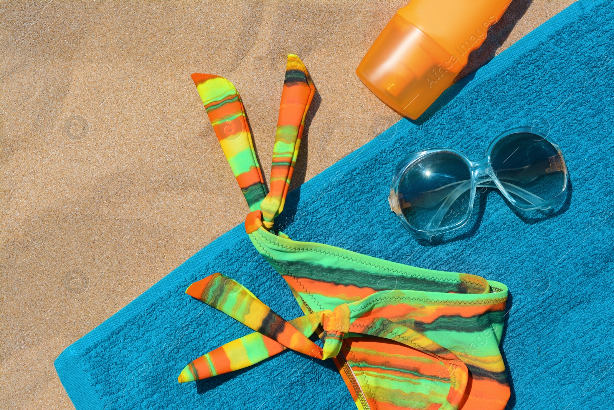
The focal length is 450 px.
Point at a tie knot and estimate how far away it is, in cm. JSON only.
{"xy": [335, 329], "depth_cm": 33.9}
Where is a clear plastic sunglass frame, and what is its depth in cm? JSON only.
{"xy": [476, 182], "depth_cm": 35.8}
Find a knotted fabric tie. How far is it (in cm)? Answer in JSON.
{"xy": [264, 326], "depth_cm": 35.1}
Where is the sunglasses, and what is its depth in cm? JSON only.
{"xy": [459, 179], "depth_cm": 35.6}
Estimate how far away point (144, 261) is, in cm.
37.3
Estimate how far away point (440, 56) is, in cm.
35.4
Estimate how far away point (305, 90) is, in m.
0.364
